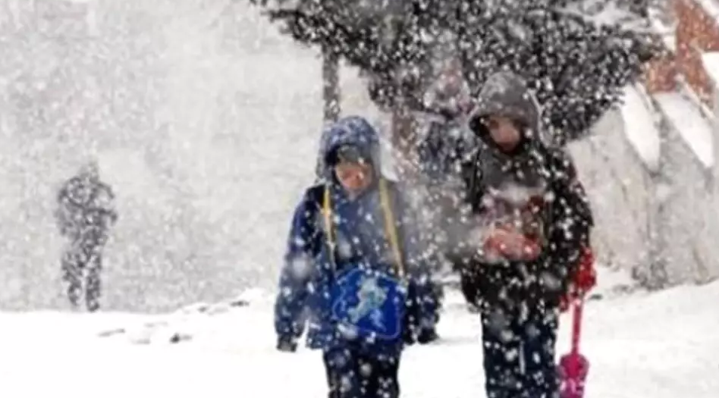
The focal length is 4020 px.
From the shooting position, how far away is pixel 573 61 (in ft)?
102

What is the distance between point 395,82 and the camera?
30.9m

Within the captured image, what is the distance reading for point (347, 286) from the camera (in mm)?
14131

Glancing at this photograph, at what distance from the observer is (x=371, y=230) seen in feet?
46.4

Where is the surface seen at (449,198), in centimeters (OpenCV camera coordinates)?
(32, 0, 1449)

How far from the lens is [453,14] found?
1173 inches

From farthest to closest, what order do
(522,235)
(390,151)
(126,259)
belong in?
(126,259) > (390,151) > (522,235)

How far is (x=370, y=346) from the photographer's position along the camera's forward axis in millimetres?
14216

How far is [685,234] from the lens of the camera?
32.9m

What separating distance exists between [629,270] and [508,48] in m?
8.64

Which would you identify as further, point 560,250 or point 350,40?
point 350,40

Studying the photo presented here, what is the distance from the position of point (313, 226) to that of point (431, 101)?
15.0 meters

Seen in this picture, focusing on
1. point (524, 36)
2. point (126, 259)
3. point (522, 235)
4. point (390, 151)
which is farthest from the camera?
point (126, 259)

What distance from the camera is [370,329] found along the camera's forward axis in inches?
556

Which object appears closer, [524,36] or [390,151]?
[524,36]

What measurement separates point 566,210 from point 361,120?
2.61ft

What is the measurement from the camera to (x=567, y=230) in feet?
45.6

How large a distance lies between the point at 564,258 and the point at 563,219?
158 mm

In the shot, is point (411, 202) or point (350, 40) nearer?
point (411, 202)

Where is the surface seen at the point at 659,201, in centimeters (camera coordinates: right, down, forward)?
(263, 2, 3529)

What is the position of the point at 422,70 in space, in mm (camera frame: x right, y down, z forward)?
(477, -966, 30335)

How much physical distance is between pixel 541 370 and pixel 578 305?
108 centimetres

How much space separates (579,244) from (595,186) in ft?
93.7
